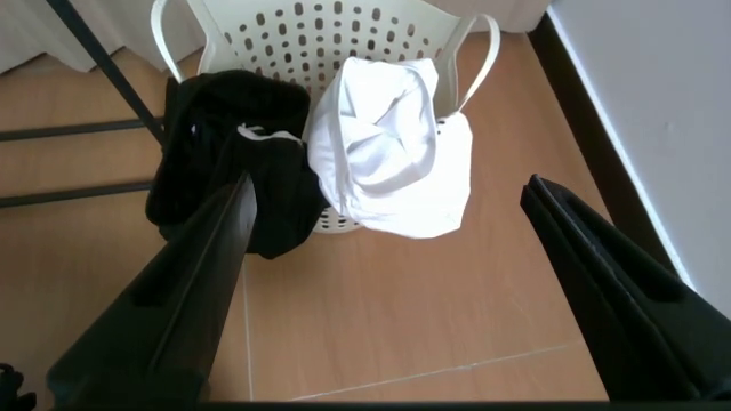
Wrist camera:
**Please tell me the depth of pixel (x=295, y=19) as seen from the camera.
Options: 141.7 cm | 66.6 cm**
66.6 cm

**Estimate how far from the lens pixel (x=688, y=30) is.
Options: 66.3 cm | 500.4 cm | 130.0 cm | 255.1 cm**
66.3 cm

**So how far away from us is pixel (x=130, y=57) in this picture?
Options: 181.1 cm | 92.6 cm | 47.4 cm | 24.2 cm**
92.6 cm

